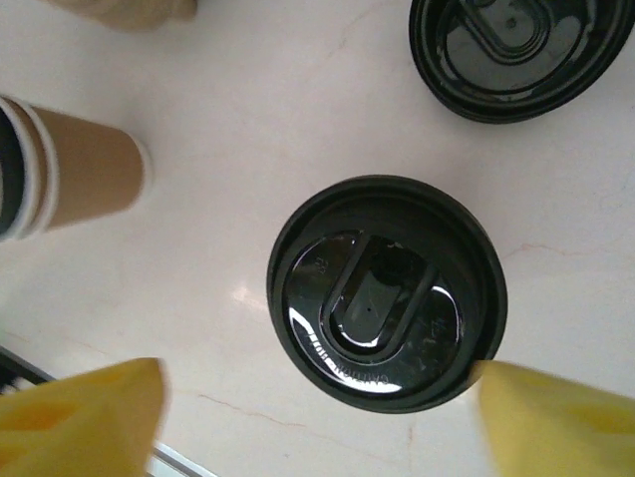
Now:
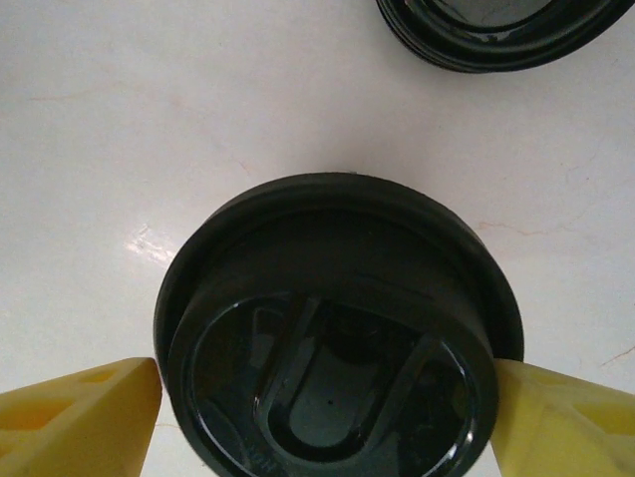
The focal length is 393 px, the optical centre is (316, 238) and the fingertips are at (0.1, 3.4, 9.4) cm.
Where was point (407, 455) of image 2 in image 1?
[415, 361]
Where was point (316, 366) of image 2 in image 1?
[363, 284]
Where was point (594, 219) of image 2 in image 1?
[631, 241]
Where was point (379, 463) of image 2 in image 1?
[397, 365]
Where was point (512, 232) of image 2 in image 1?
[553, 252]
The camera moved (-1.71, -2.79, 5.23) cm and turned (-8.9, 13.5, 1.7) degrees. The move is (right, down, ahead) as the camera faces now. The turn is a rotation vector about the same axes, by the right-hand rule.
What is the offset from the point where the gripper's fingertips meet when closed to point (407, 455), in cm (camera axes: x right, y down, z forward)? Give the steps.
Match in image 1: (415, 361)
Lens distortion: small
Without the rotation = (415, 361) rotated by (8.9, -13.5, -1.7) degrees = (321, 292)
Shift in y = 292 - 455 = -163 px
Pixels from centre = 292 - 238 = 54 px
Depth = (focal length × move down - pixels from centre × move ahead) / shift = (393 × (-2.79) - 54 × 5.23) / (-163) = (-1096.47 - 282.42) / (-163) = -1378.89 / (-163) = 8.5 cm
Right of the camera = (x - centre x) × depth / focal length = (407 - 316) × 8.5 / 393 = 2.0 cm
Down from the camera = (y - centre y) × depth / focal length = (455 - 238) × 8.5 / 393 = 4.7 cm
From the fingertips = (right, down, depth) - fingertips = (2.0, 4.7, 8.5) - (0.1, 3.4, 9.4) = (1.9, 1.3, -0.9) cm
Between the fingers? yes
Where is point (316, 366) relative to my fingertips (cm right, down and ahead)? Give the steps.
Match in image 1: (363, 284)
Lens distortion: small
Without the rotation = (363, 284) rotated by (8.9, -13.5, -1.7) degrees = (270, 222)
Shift in y = 222 - 366 = -144 px
Pixels from centre = 222 - 238 = -16 px
Depth = (focal length × move down - pixels from centre × move ahead) / shift = (393 × (-2.79) - (-16) × 5.23) / (-144) = (-1096.47 - (-83.68)) / (-144) = -1012.79 / (-144) = 7.0 cm
Right of the camera = (x - centre x) × depth / focal length = (316 - 316) × 7.0 / 393 = 0.0 cm
Down from the camera = (y - centre y) × depth / focal length = (366 - 238) × 7.0 / 393 = 2.3 cm
From the fingertips = (right, down, depth) - fingertips = (0.0, 2.3, 7.0) - (0.1, 3.4, 9.4) = (-0.1, -1.1, -2.4) cm
Between the fingers? no
